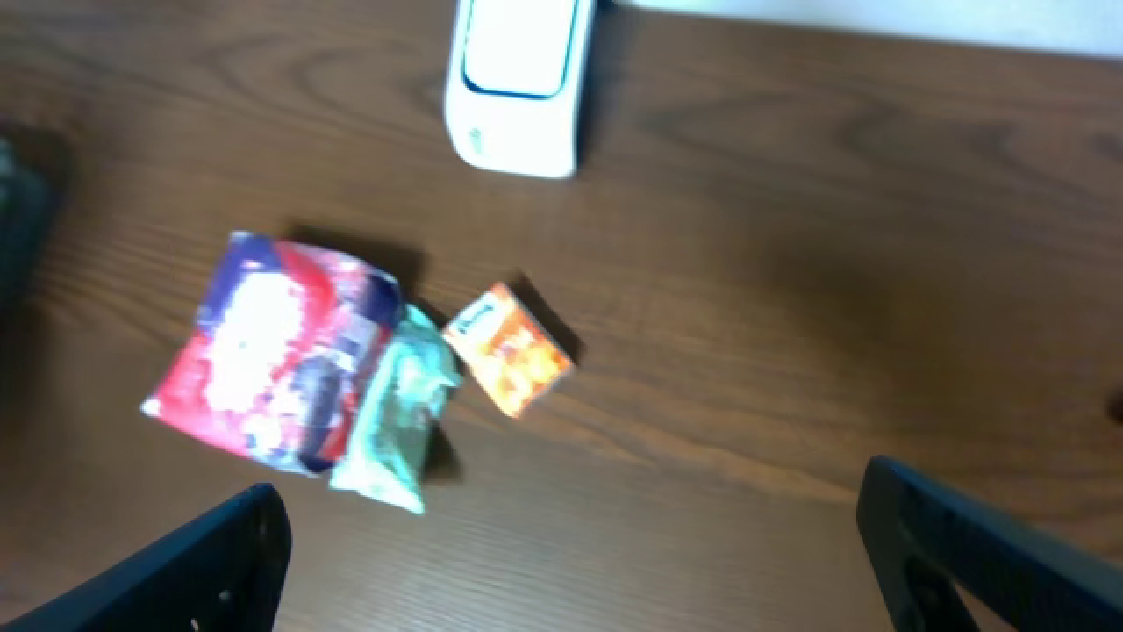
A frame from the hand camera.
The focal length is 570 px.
[INFO] the orange foil-wrapped snack bar - width (mm): 51
